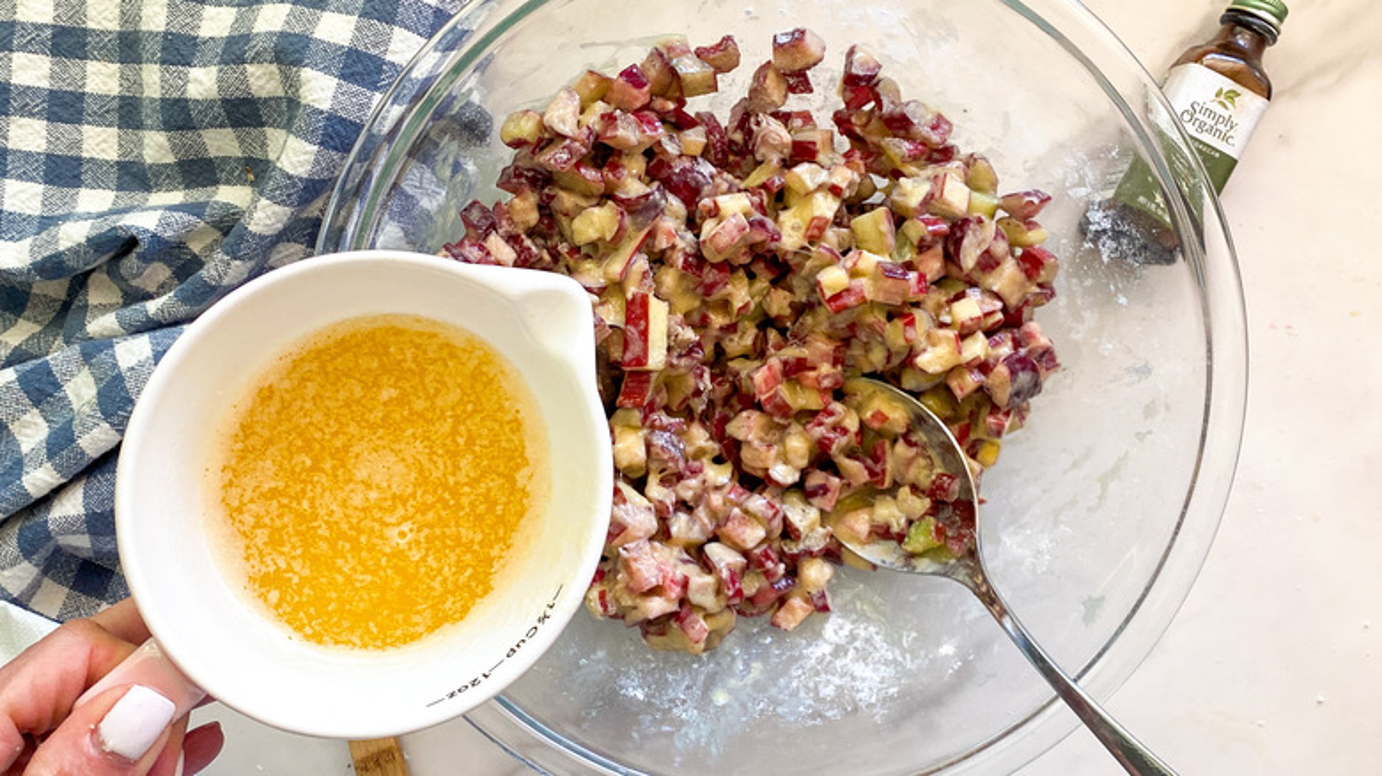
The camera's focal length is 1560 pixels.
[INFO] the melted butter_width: 3 inches
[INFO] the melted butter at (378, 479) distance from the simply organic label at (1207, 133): 9 inches
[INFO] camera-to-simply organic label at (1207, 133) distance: 17 inches
